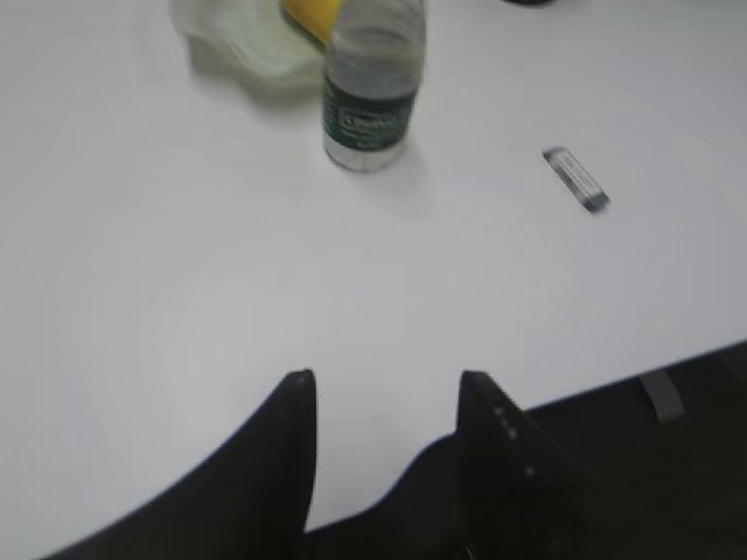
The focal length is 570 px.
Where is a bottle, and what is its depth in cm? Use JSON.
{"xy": [375, 61], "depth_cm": 33.3}
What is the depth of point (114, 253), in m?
0.365
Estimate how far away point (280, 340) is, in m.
0.349
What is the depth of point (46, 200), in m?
0.379
